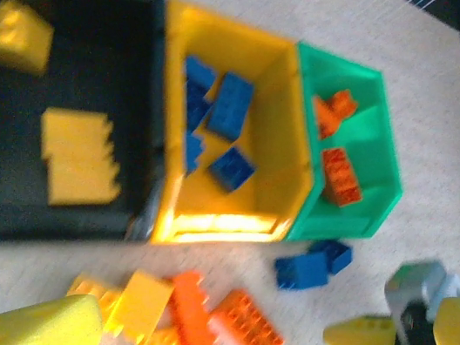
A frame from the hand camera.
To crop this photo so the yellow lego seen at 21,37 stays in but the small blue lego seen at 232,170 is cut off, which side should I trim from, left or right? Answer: right
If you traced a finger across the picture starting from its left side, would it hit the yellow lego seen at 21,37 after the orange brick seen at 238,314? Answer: no
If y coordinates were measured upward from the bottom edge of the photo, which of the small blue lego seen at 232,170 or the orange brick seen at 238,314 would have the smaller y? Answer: the orange brick
